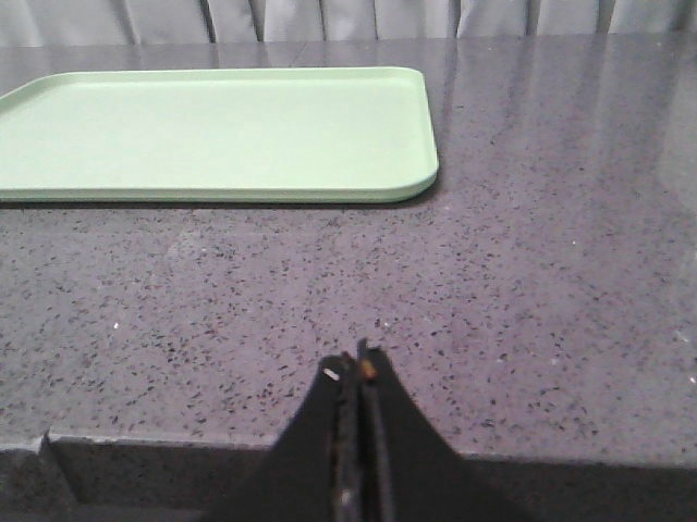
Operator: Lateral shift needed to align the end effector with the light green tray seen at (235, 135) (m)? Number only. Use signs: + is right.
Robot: -0.088
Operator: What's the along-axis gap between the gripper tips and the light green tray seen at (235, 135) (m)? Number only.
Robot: 0.312
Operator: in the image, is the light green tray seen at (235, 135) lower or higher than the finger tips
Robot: higher
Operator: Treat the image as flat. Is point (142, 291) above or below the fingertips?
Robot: above
